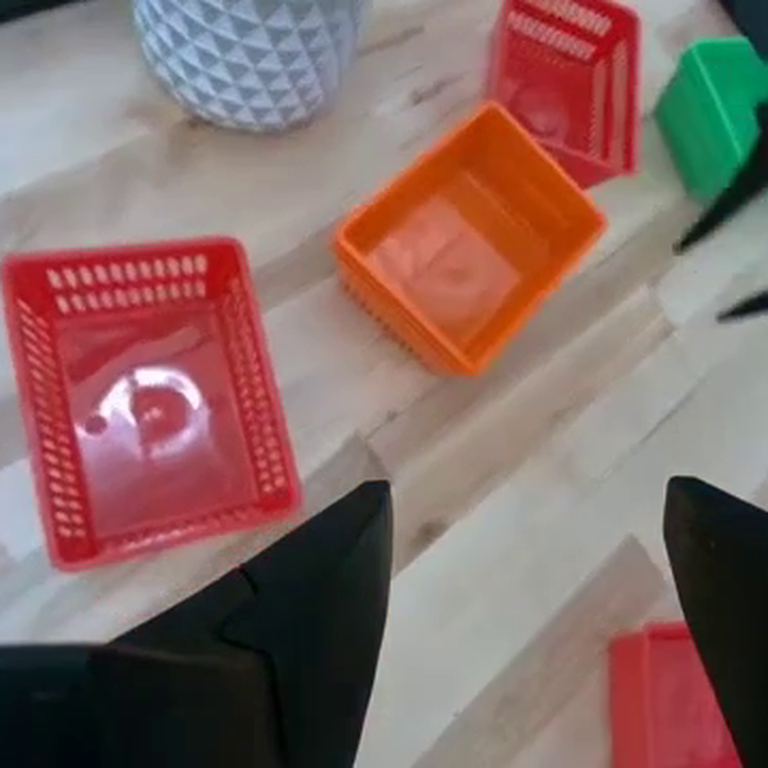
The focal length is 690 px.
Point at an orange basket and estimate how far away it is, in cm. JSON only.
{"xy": [466, 242], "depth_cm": 48.7}
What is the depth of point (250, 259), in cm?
43.2
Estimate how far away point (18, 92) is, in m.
0.400
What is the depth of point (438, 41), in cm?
53.4
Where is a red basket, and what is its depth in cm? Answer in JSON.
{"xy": [566, 41], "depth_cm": 56.6}
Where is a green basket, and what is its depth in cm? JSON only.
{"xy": [737, 67], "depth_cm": 59.9}
